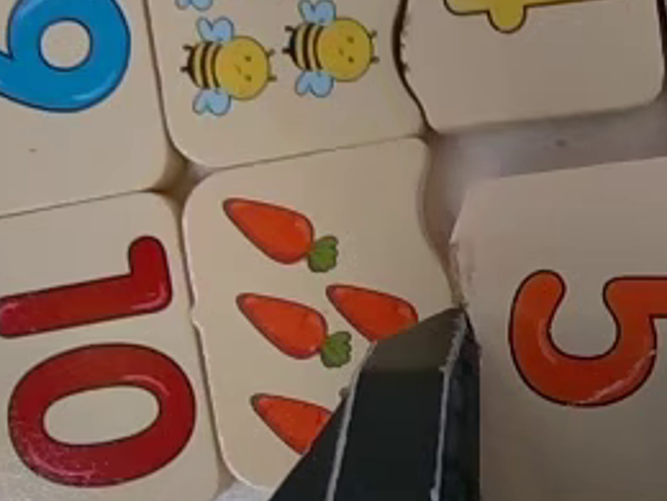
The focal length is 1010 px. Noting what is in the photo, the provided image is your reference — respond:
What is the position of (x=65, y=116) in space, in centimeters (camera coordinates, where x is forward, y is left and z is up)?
(11.8, 2.9, 1.5)

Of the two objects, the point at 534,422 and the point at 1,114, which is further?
the point at 1,114

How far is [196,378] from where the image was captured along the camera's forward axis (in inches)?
4.54

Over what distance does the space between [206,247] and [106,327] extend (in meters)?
0.01

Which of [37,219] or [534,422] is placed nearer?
[534,422]

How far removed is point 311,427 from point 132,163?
0.04 metres

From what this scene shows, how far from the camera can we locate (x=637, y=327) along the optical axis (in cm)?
9.3

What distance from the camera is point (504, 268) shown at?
0.10 metres

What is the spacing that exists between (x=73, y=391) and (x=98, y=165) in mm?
25

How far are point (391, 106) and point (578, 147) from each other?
0.02 m

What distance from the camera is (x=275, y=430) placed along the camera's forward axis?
0.11 metres

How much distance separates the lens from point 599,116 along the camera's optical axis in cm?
10.8

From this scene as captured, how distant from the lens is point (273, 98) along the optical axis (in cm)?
11.4

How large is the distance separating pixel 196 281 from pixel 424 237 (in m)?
0.03

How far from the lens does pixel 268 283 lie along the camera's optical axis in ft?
0.37

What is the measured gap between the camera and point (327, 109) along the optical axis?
0.369 feet

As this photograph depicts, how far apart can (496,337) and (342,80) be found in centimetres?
3.4

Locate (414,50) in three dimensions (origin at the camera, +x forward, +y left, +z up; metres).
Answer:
(0.110, -0.009, 0.022)

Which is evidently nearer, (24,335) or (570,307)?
(570,307)

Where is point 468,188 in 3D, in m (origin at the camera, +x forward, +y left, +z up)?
(0.110, -0.015, 0.007)

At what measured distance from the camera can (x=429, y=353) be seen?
0.287 ft
